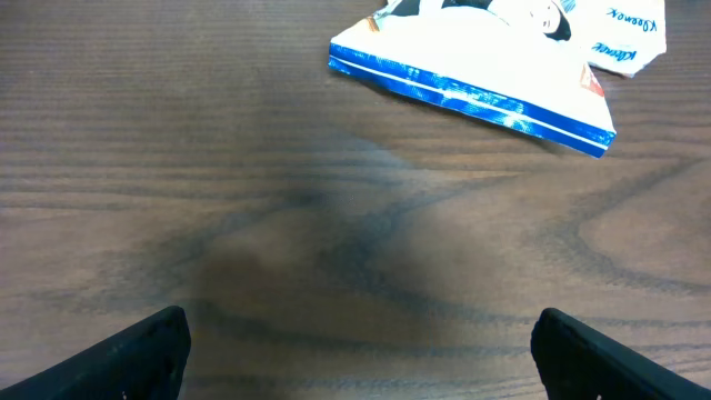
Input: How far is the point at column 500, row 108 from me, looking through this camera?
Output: Around 17 cm.
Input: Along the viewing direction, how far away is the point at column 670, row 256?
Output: The point at column 670, row 256 sits about 19 cm away.
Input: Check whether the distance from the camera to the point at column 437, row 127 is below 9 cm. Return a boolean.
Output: false
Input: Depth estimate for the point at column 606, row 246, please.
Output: About 18 cm.
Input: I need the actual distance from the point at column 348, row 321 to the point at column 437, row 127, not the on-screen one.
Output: They're about 11 cm apart.
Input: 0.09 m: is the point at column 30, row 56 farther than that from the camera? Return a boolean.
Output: true
